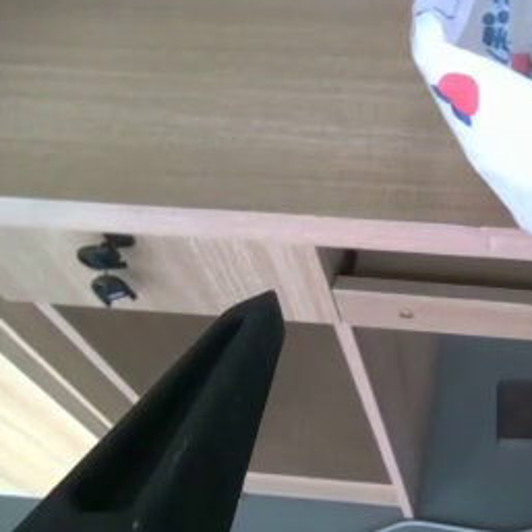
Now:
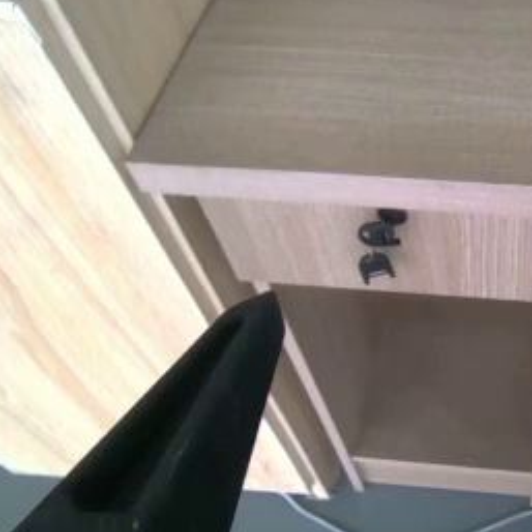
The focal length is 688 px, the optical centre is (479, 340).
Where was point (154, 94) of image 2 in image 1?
out of view
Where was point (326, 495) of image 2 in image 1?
hidden
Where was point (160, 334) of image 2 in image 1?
out of view
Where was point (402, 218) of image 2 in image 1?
[129, 241]
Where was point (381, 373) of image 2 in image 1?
hidden
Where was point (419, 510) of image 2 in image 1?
[293, 521]
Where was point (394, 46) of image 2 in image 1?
[133, 65]
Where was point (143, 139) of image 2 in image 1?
out of view
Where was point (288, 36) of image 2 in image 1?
[31, 55]
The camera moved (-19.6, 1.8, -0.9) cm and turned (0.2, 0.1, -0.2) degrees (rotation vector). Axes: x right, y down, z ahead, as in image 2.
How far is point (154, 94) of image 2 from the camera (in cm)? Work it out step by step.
Same point in image 1: out of view, so can't triangulate
Estimated depth ~ 48.5 cm
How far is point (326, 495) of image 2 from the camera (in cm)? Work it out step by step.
Same point in image 1: hidden, so can't triangulate
Estimated depth ~ 103.9 cm
